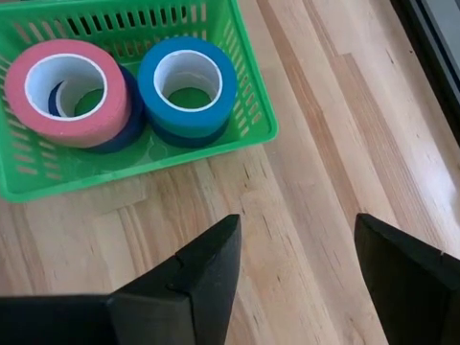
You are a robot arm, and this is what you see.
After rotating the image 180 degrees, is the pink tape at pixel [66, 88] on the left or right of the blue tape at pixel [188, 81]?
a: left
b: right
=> b
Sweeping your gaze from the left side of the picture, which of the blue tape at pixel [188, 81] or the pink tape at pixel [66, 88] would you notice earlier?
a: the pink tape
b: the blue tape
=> a
